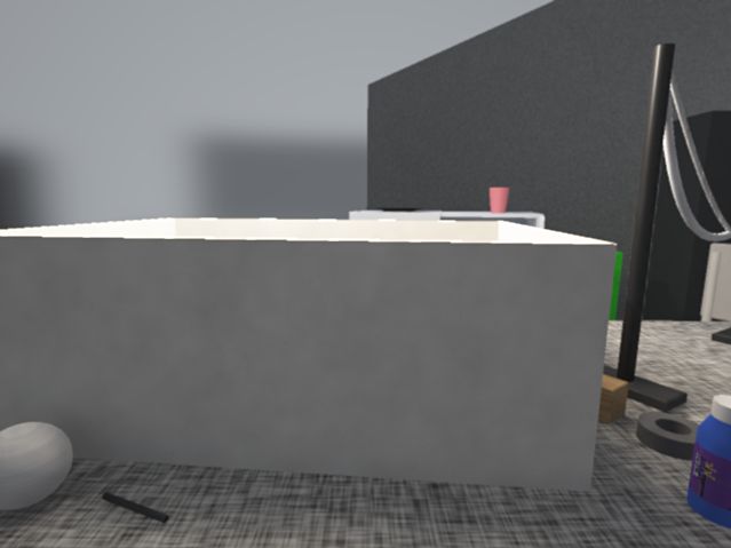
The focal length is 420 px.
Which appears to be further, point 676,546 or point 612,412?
point 612,412

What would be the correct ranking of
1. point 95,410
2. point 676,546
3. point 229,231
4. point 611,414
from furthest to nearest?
1. point 229,231
2. point 611,414
3. point 95,410
4. point 676,546

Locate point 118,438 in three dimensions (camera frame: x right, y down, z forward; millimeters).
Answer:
(-240, 160, 406)

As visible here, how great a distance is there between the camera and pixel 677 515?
342mm

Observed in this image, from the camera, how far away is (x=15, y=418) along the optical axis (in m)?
0.414

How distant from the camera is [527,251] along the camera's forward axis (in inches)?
13.39

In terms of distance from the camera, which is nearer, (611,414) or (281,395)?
(281,395)

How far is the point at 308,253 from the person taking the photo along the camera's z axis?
0.358 meters

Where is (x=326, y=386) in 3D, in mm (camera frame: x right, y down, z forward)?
(-35, 101, 377)

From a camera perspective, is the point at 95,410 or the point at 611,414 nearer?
the point at 95,410

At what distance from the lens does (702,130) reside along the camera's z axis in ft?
6.533

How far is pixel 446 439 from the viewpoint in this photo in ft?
1.228

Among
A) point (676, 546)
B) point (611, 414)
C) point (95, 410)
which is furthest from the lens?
point (611, 414)

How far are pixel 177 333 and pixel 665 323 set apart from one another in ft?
3.158

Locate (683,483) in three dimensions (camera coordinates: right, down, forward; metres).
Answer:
(0.291, 0.191, 0.381)

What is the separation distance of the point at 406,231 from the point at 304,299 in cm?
40.4

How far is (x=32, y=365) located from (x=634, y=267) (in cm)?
69.0

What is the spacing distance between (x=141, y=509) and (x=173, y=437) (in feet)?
0.231

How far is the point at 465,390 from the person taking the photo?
36.5 cm

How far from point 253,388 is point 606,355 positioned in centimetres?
60.2

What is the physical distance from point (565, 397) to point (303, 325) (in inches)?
9.22

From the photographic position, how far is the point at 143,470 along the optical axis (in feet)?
1.298

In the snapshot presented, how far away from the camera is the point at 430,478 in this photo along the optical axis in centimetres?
38.2
